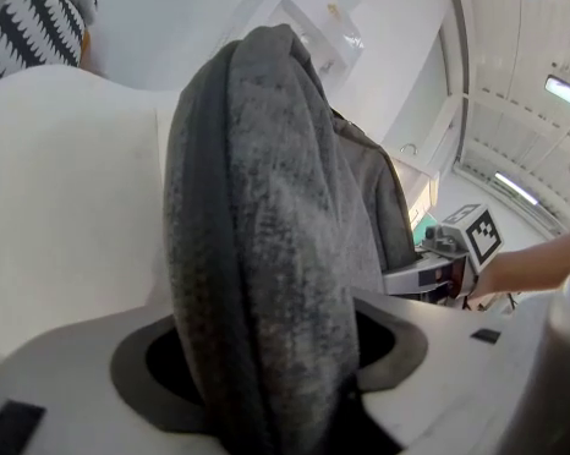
Input: Estimate the camera's range to point (422, 266). (Unit: cm)
Output: Maybe 23.9 cm.
Input: Estimate the camera's range to point (357, 94). (Unit: cm)
Output: Maybe 82.4 cm.
Input: Estimate the camera's range to point (149, 50). (Unit: cm)
Output: Maybe 29.2 cm.
Input: Estimate the camera's range to point (179, 54). (Unit: cm)
Output: Maybe 34.5 cm.
Input: Estimate the camera's range to point (355, 48). (Unit: cm)
Output: Maybe 33.3 cm.
Input: Estimate the camera's range to point (399, 133). (Unit: cm)
Output: Maybe 159.2 cm.
Input: What is the distance between the camera and point (356, 44)? (Unit: cm)
Output: I'd say 32.7 cm.
